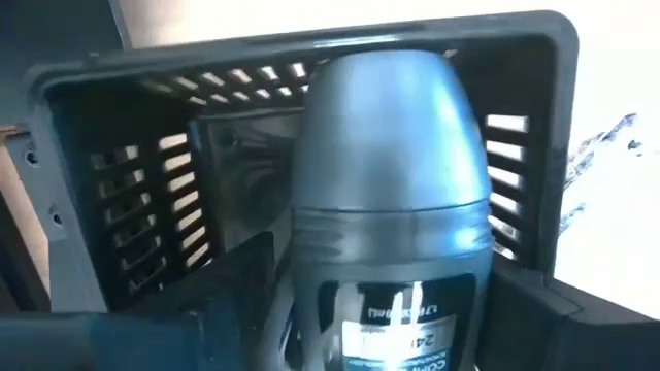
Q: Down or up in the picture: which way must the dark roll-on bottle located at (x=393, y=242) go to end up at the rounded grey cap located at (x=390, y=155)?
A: up
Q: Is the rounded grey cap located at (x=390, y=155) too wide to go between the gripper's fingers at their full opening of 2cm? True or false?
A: true
